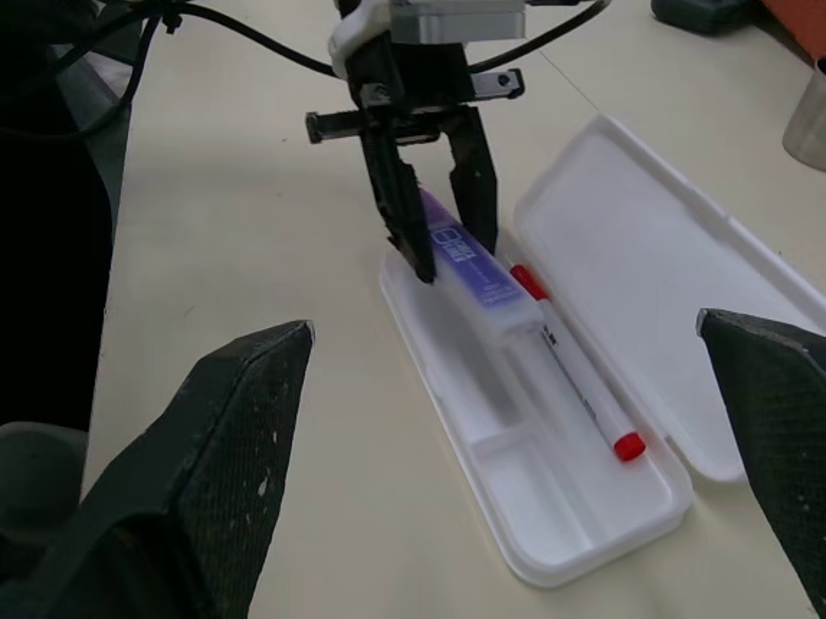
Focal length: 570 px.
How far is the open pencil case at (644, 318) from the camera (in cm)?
26.6
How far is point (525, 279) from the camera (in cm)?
33.4
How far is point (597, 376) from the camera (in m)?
0.291
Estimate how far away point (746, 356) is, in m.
0.086
